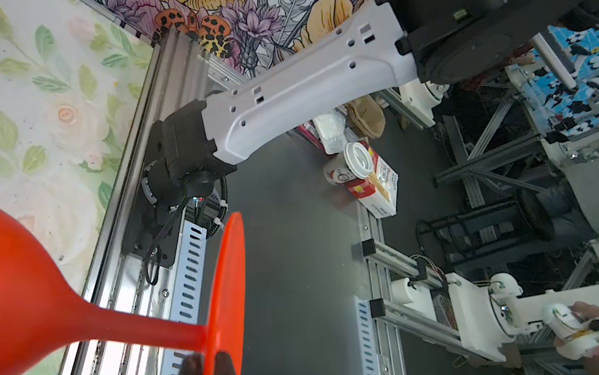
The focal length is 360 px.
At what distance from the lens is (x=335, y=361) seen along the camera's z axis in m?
0.617

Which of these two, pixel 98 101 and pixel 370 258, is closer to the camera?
pixel 98 101

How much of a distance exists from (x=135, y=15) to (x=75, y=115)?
0.273m

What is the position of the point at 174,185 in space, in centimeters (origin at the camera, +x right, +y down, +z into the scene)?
(-14.9, -0.3, 40.9)

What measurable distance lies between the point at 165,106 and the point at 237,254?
0.475m

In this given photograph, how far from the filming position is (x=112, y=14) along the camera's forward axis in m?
0.554

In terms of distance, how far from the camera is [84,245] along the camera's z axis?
1.217 ft

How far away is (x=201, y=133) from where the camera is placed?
1.214 ft

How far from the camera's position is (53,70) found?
16.19 inches

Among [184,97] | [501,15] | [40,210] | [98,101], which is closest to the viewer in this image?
[501,15]

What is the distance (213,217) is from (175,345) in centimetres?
43.4

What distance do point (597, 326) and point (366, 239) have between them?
41.5 cm

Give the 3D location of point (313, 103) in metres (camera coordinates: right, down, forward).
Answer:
(0.009, -0.073, 0.346)

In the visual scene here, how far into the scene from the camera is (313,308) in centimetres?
62.5

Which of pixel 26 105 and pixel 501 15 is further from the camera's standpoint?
pixel 26 105

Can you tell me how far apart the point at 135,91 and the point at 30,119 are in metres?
0.165

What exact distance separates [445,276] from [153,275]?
74.4 cm

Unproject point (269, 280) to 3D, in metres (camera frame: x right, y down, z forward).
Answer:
(-0.052, 0.133, 0.574)

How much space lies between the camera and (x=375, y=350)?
2.320 ft

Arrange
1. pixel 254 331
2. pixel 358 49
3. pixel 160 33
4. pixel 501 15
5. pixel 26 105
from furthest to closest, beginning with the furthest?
1. pixel 160 33
2. pixel 254 331
3. pixel 26 105
4. pixel 358 49
5. pixel 501 15

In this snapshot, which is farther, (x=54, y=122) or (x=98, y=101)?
(x=98, y=101)

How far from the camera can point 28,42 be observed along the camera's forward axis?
398mm

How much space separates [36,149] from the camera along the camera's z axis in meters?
0.362
